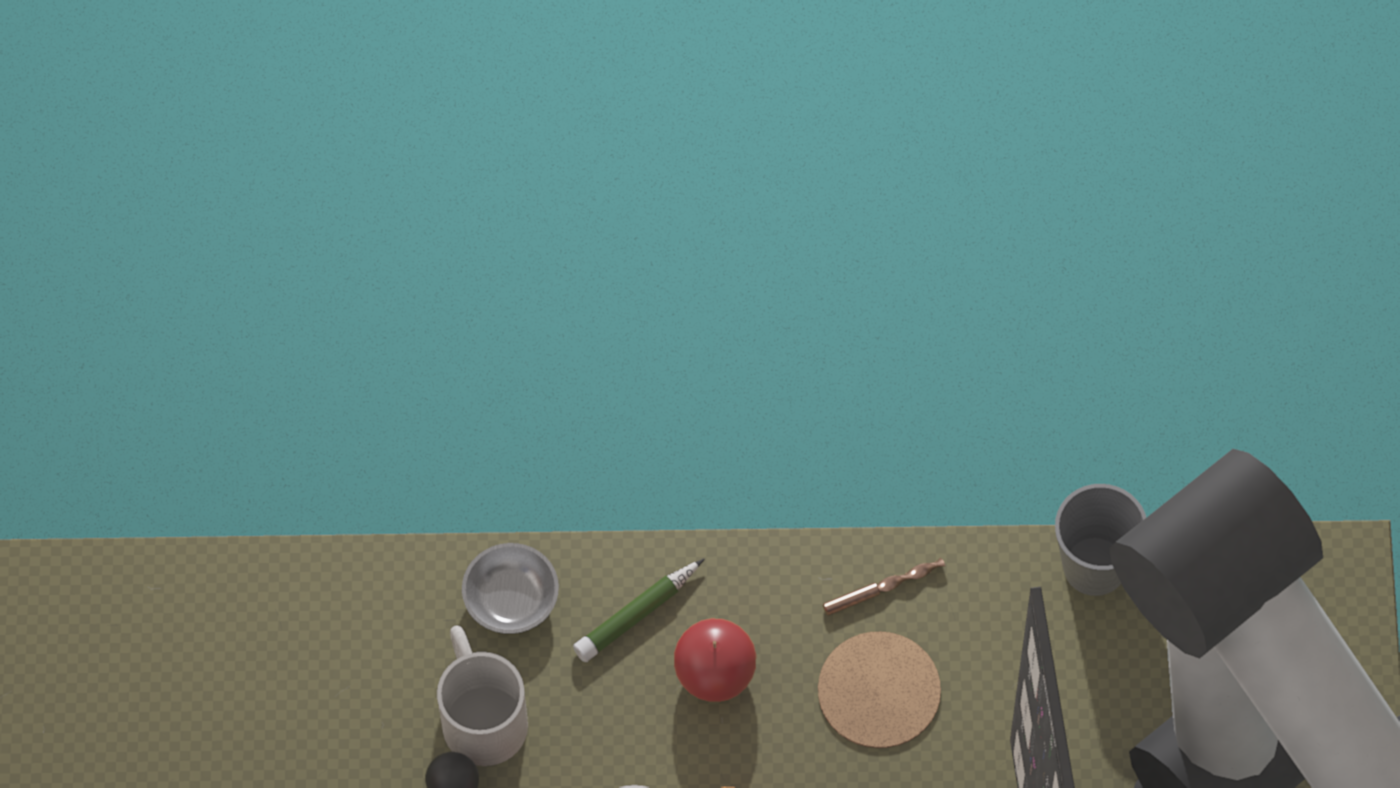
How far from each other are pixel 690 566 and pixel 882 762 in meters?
0.224

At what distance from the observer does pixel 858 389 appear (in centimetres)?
493.6

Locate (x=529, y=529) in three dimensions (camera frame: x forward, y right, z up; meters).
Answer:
(4.882, -0.163, -0.129)

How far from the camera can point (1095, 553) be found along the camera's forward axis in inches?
162.70

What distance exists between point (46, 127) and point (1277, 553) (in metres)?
1.867

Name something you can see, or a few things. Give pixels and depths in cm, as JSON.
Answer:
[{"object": "coaster", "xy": [879, 690], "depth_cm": 408.8}, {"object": "mug", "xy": [482, 705], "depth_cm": 408.6}]

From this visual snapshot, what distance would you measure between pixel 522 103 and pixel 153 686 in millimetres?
1125

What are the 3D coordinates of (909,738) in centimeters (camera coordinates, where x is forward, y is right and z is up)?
(407.1, 16.7, -27.4)

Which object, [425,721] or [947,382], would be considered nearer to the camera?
[425,721]

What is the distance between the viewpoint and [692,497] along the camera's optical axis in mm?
4893

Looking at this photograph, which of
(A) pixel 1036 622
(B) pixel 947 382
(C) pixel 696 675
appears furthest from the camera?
(B) pixel 947 382

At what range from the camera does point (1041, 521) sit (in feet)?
16.010

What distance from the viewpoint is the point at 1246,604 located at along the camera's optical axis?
355.8 cm

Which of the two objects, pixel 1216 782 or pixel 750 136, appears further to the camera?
pixel 750 136

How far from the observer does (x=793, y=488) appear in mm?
4896

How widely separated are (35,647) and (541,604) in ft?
1.339

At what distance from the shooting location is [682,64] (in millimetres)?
5077

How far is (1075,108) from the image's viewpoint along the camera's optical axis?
5.054m
